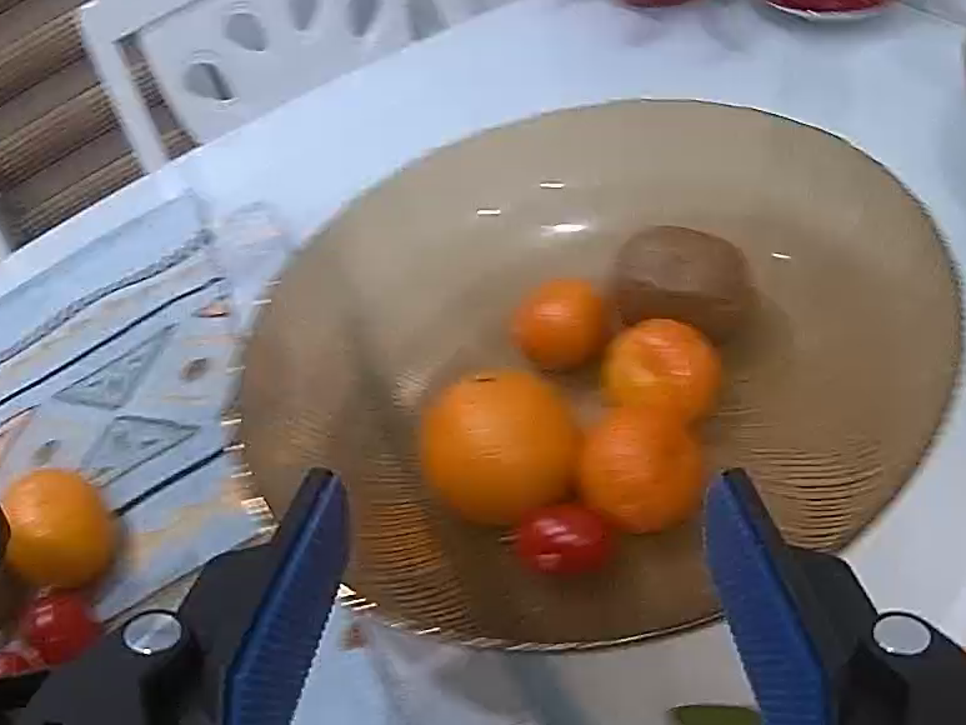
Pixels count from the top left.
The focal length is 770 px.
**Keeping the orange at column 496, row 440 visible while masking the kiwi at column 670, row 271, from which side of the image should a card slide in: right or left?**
right

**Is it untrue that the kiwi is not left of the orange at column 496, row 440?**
no

